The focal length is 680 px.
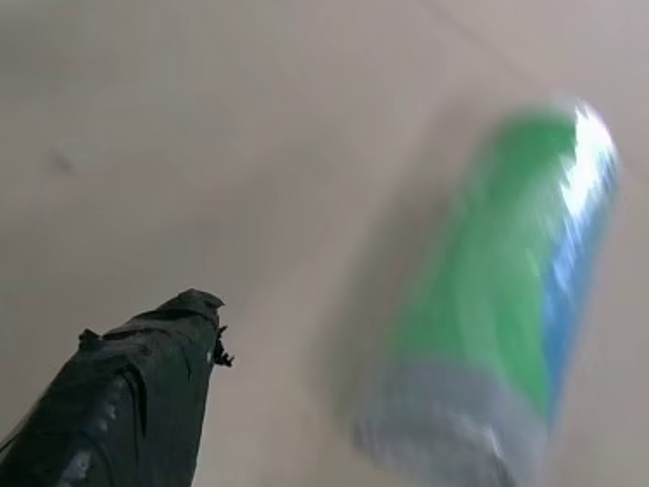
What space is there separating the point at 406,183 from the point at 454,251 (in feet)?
0.19

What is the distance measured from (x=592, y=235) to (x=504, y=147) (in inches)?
1.64

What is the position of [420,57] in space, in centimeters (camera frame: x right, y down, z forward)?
(4.1, -7.8, 28.9)

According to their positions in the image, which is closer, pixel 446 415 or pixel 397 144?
pixel 446 415

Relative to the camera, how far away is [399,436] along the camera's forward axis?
0.17 meters

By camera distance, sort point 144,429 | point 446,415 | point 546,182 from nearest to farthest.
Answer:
point 144,429 → point 446,415 → point 546,182

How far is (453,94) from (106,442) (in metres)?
0.24

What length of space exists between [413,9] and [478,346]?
0.619 ft

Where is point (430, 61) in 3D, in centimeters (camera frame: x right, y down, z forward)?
(4.5, -7.7, 28.9)

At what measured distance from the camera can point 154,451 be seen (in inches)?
3.00

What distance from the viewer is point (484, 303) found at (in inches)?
6.90

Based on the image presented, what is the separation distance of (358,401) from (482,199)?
0.07 m

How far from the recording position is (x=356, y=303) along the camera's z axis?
0.21 meters

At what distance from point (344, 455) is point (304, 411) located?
1.6 centimetres

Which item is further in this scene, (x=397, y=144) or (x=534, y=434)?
(x=397, y=144)

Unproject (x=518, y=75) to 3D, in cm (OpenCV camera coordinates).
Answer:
(8.7, -7.5, 30.3)

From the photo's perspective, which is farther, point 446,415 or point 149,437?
point 446,415

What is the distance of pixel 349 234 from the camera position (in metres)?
0.22

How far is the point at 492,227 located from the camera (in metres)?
0.19

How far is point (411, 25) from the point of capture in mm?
299

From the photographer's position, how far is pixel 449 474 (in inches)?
6.80

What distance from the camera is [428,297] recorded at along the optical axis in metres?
0.18

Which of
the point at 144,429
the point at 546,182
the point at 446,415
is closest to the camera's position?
the point at 144,429
